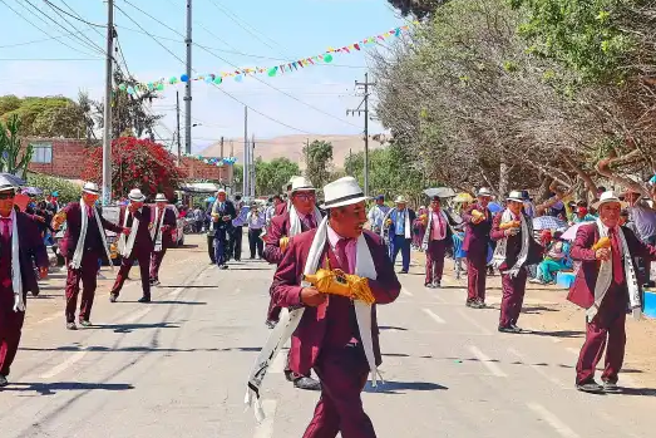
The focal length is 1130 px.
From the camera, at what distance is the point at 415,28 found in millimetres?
41668

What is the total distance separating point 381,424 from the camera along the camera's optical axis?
8688 millimetres

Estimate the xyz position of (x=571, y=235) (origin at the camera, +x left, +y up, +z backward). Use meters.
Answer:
(-2.36, -0.16, -10.93)

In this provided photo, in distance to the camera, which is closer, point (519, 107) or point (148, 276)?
point (148, 276)

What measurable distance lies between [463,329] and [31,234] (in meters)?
7.15

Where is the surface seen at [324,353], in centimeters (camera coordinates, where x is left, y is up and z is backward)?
(2, -74, -622)

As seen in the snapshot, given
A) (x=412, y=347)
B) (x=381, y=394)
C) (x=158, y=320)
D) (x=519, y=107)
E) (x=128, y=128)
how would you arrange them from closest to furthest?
1. (x=381, y=394)
2. (x=412, y=347)
3. (x=158, y=320)
4. (x=519, y=107)
5. (x=128, y=128)

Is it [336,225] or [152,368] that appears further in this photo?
[152,368]

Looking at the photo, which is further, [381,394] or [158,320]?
[158,320]

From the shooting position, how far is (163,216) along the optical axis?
2173cm

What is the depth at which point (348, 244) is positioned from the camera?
643 cm

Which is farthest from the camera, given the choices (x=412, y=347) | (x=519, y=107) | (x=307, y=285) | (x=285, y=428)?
(x=519, y=107)

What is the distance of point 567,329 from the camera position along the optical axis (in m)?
16.2

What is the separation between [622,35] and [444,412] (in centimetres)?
886

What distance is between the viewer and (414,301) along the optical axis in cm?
2016

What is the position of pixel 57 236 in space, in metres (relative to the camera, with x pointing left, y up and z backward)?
(6.69, -0.43, -27.90)

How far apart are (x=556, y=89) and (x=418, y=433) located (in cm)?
1596

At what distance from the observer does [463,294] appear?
2246 cm

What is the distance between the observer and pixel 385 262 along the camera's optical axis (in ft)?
21.0

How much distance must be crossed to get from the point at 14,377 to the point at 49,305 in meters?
8.19

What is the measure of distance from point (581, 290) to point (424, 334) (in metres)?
4.54

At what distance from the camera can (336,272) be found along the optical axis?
6084 millimetres

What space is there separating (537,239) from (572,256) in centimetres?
552
